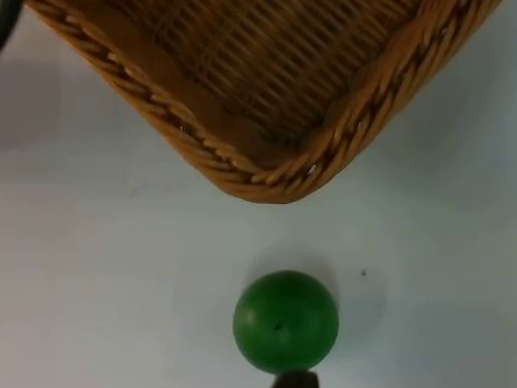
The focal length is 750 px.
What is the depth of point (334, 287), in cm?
34.0
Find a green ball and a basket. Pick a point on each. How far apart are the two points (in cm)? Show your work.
Green ball: pixel (283, 322), depth ≈ 29.8 cm
Basket: pixel (270, 178), depth ≈ 27.7 cm
Gap across the image ≈ 5.6 cm
Depth gap = 29.8 − 27.7 = 2.1 cm
Straight-line distance = √(gap across the image² + depth gap²) = √(5.6² + 2.1²) = 6.0 cm
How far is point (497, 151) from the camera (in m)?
0.35
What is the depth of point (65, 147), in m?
0.35
